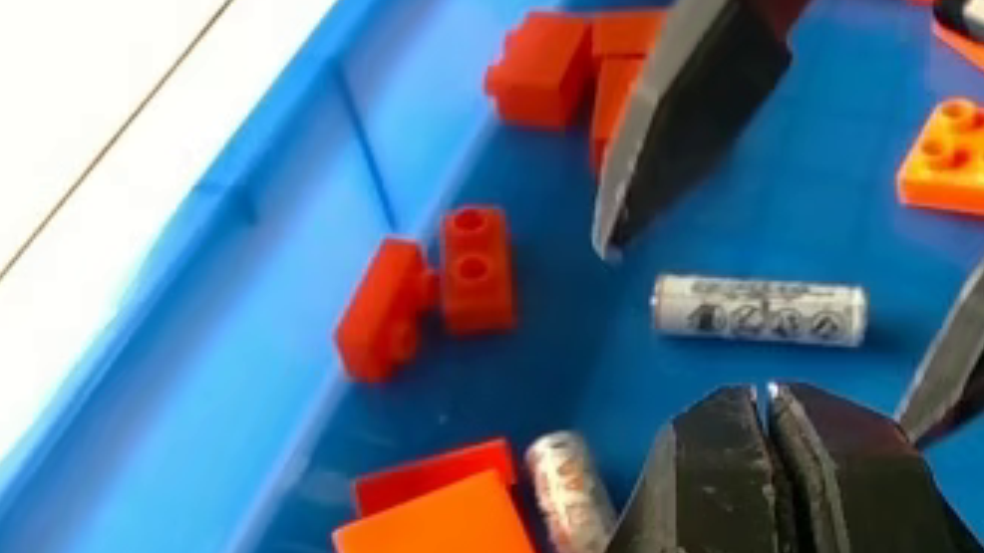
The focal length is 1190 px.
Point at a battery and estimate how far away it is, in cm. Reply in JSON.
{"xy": [755, 309], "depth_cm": 24.8}
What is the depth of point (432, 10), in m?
0.267
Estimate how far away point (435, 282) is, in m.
0.258
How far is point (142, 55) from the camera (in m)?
0.329
